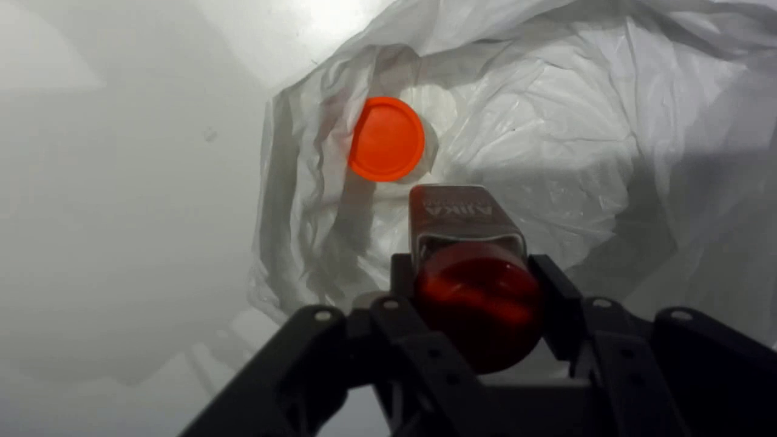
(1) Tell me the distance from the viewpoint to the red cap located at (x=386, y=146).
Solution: 267 millimeters
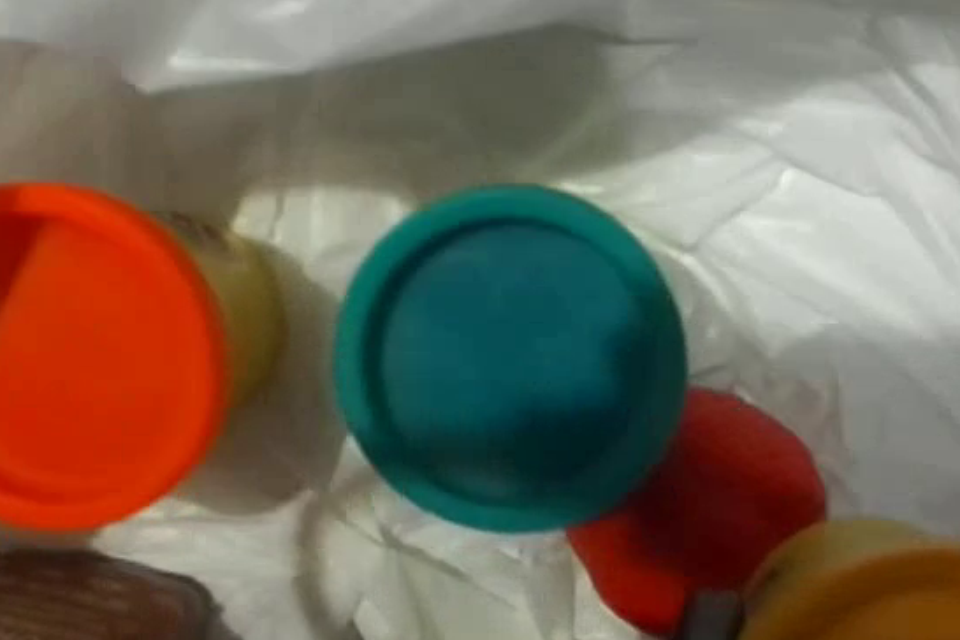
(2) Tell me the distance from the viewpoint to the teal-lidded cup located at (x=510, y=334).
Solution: 187 millimeters
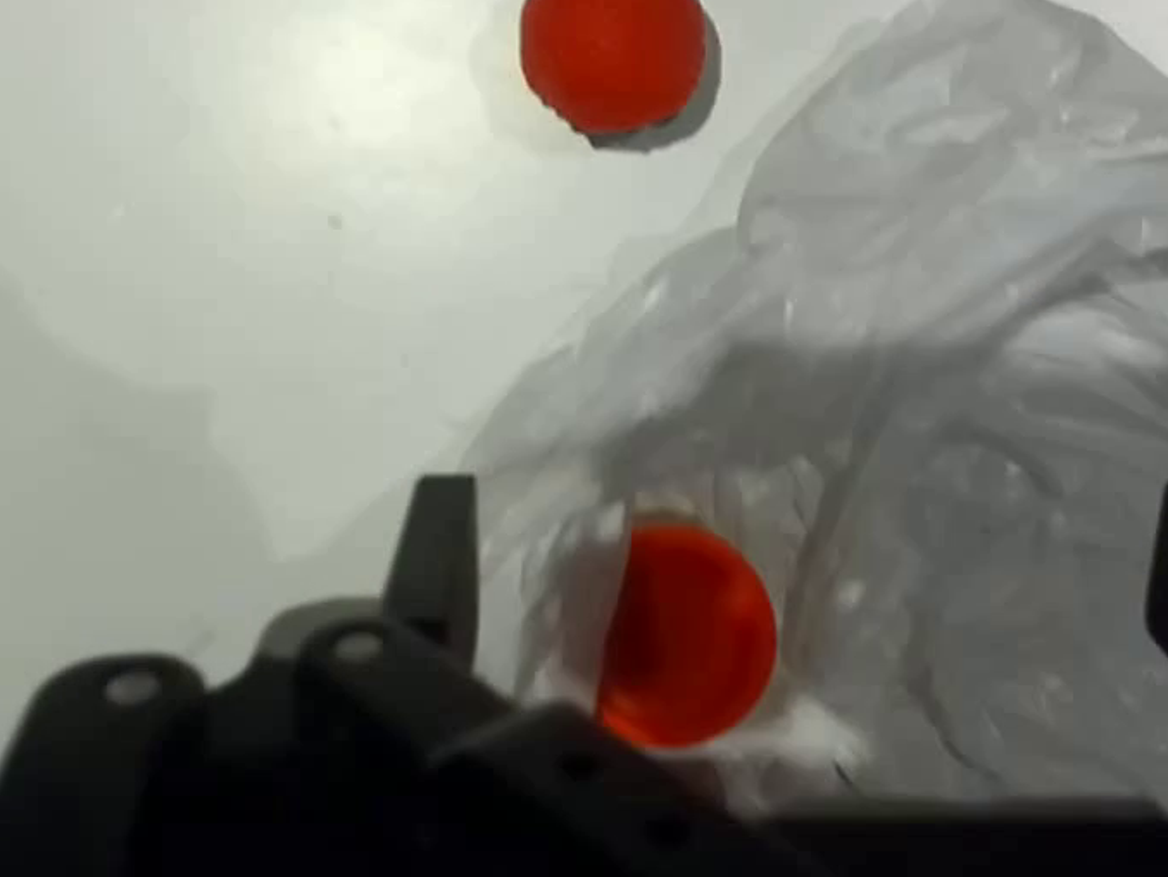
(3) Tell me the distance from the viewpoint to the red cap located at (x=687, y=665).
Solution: 290 millimeters
